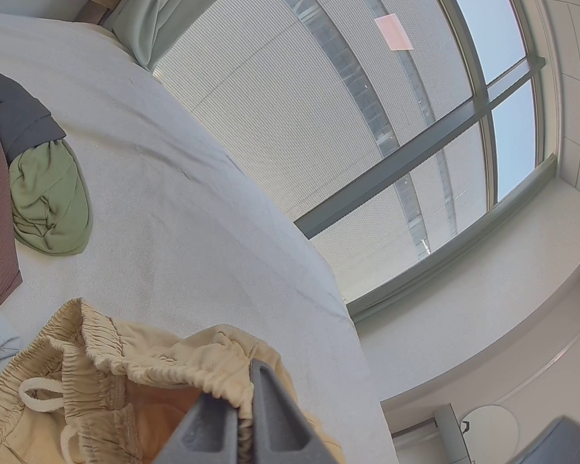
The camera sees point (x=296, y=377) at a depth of 43.0 cm.
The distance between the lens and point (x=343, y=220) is 157.2 cm.
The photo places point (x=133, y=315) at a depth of 20.5 cm.
